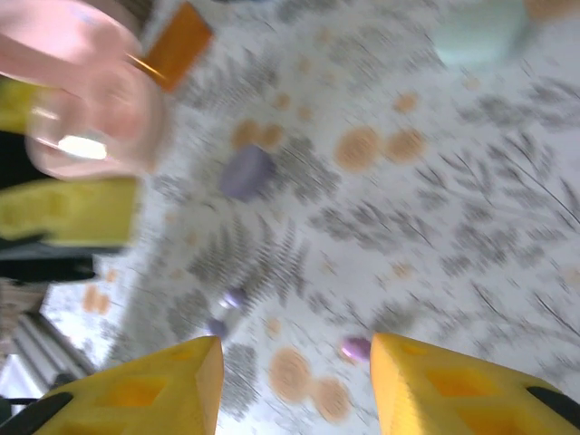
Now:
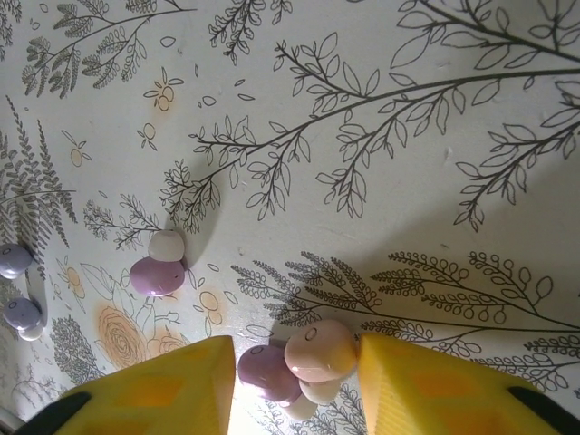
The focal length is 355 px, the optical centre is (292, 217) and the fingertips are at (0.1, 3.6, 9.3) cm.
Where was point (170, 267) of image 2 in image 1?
[363, 348]
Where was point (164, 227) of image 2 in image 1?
[367, 326]
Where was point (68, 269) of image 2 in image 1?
[273, 319]
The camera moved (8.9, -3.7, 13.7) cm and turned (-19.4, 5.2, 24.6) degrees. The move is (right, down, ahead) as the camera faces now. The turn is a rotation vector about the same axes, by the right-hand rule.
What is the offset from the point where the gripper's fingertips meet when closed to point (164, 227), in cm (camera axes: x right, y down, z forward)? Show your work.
Same point in image 1: (367, 326)
Lens distortion: small
Without the rotation = (367, 326) rotated by (19.4, -5.2, -24.6) degrees = (345, 173)
Shift in x = 345 - 164 = 181 px
Pixels from centre = 345 - 292 = 53 px
Depth = (focal length × move right - pixels from centre × move ahead) / shift = (355 × 8.9 - 53 × 13.7) / 181 = (3159.5 - 726.1) / 181 = 2433.4 / 181 = 13.4 cm
Right of the camera = (x - centre x) × depth / focal length = (164 - 292) × 13.4 / 355 = -4.8 cm
Down from the camera = (y - centre y) × depth / focal length = (227 - 217) × 13.4 / 355 = 0.4 cm
From the fingertips = (right, down, depth) - fingertips = (-4.8, 0.4, 13.4) - (0.1, 3.6, 9.3) = (-4.9, -3.2, 4.1) cm
Would closing now pinch that exact spot? no
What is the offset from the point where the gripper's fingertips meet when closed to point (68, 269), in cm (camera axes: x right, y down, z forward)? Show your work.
Same point in image 1: (273, 319)
Lens distortion: small
Without the rotation = (273, 319) rotated by (19.4, -5.2, -24.6) degrees = (260, 205)
Shift in x = 260 - 68 = 192 px
Pixels from centre = 260 - 292 = -32 px
Depth = (focal length × move right - pixels from centre × move ahead) / shift = (355 × 8.9 - (-32) × 13.7) / 192 = (3159.5 - (-438.4)) / 192 = 3597.9 / 192 = 18.7 cm
Right of the camera = (x - centre x) × depth / focal length = (68 - 292) × 18.7 / 355 = -11.8 cm
Down from the camera = (y - centre y) × depth / focal length = (269 - 217) × 18.7 / 355 = 2.7 cm
From the fingertips = (right, down, depth) - fingertips = (-11.8, 2.7, 18.7) - (0.1, 3.6, 9.3) = (-11.9, -0.9, 9.4) cm
Would closing now pinch that exact spot? no
